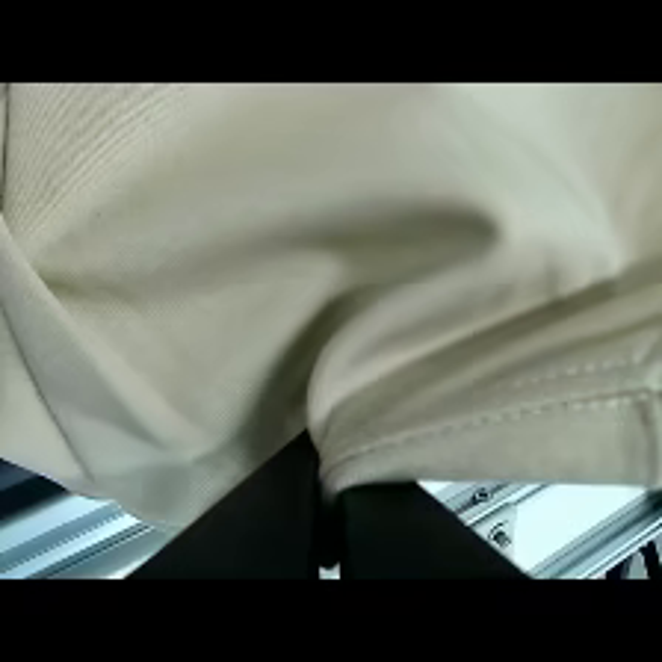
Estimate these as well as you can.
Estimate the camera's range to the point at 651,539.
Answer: 22.3 inches.
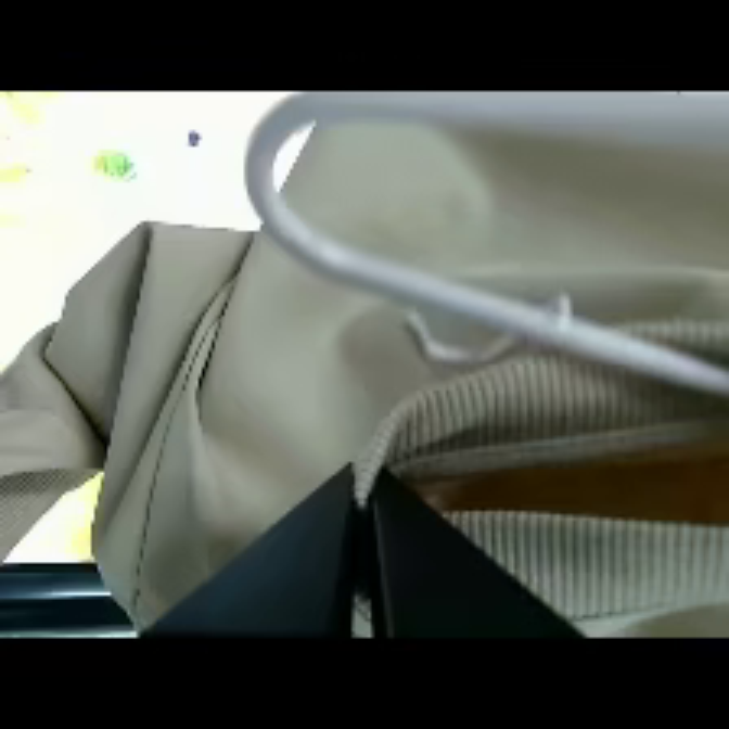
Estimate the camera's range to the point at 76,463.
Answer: 12.3 inches.
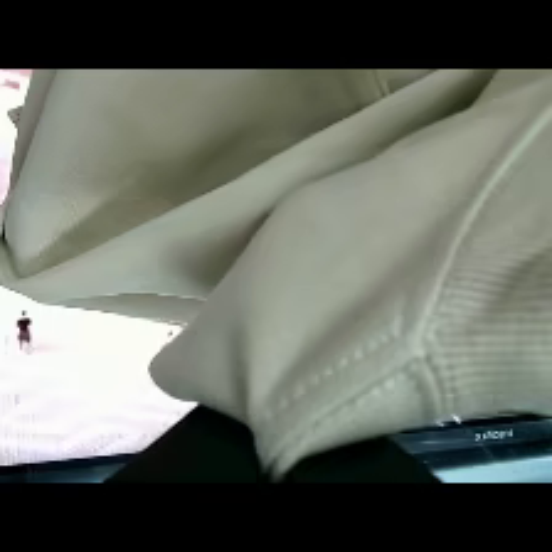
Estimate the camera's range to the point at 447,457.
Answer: 13.6 inches.
